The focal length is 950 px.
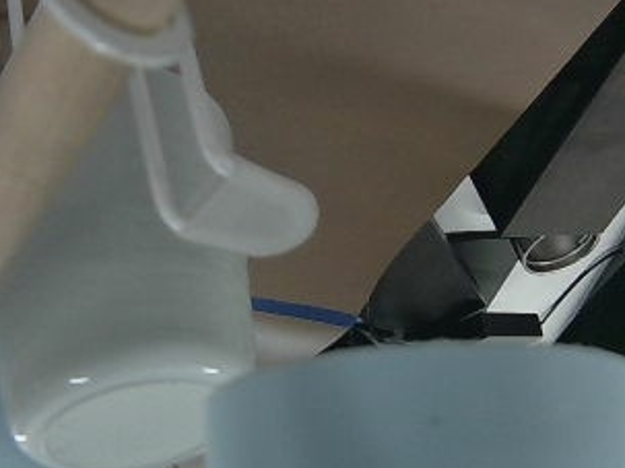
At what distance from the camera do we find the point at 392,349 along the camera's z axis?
11.6 centimetres

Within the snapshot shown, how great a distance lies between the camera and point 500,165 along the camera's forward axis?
1.845ft

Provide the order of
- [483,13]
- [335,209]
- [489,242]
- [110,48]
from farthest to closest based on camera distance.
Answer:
[489,242]
[335,209]
[483,13]
[110,48]

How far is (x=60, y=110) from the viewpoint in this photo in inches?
4.78

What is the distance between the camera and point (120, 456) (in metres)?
0.230

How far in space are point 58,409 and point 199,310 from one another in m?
0.036

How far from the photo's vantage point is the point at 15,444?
0.238 m

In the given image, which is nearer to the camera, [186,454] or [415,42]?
[186,454]

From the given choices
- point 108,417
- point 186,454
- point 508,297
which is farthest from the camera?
point 508,297

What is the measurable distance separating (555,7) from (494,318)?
33.6 cm

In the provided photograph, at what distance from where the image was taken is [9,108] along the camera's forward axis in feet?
0.404

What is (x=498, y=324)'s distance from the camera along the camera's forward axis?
67.9cm

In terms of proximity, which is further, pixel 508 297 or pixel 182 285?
pixel 508 297

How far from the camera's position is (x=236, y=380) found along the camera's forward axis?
12.9 centimetres

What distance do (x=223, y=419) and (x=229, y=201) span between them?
0.170 ft

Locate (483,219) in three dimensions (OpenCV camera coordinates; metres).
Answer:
(0.122, -0.010, 0.672)

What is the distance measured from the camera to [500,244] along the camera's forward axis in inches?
27.20

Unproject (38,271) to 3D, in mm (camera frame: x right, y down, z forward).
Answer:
(-60, 8, 211)

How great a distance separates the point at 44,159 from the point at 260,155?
27.8 centimetres

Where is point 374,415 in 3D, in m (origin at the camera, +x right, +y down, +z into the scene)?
(0.007, 0.022, 0.114)

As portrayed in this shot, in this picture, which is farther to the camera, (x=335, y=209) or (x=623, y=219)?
(x=623, y=219)

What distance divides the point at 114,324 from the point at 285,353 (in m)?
0.335

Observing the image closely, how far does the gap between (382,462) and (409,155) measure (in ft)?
1.074
